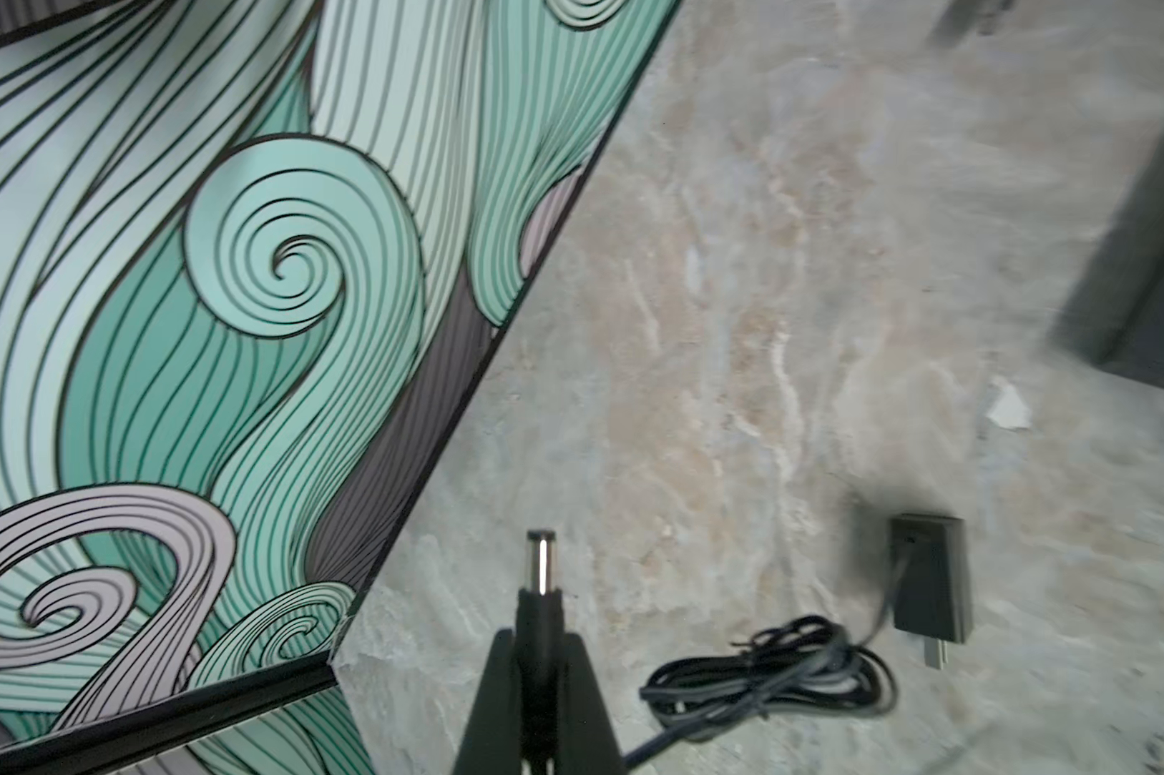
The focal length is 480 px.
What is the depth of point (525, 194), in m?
0.422
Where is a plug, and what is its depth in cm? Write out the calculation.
Location: (929, 599)
Endpoints: (926, 514), (935, 668)
Size in the image = sqrt((935 - 926)^2 + (668 - 514)^2) = 154 px
Actual size: about 7.8 cm
Depth = focal length * actual size / size in the image = 480 * 7.8 / 154 = 24.3 cm
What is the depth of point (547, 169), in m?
0.423
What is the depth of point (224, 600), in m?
0.453
